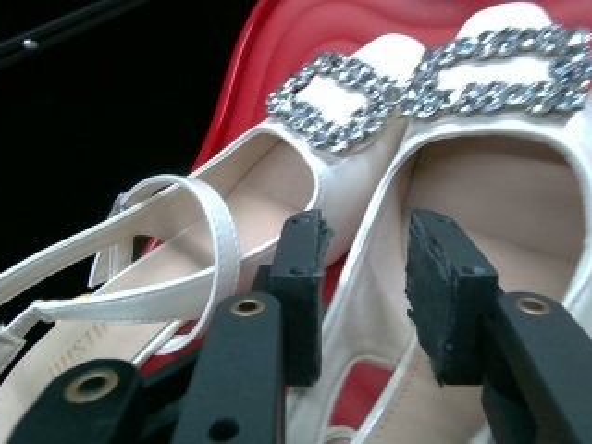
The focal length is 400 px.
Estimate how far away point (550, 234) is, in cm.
14.0
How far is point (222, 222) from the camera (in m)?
0.14
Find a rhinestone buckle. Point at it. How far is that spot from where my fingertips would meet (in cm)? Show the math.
Where the fingertips would meet: at (365, 252), depth ≈ 11.2 cm
Rhinestone buckle: at (335, 137), depth ≈ 15.2 cm
Ahead = object depth - fingertip depth = 15.2 - 11.2 = 4.0 cm
Right of the fingertips ≈ -0.8 cm
Down from the fingertips ≈ -4.0 cm
Total distance = √(ahead² + right² + down²) = √(4.0² + (-0.8)² + (-4.0)²) = 5.7 cm
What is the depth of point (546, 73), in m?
0.13
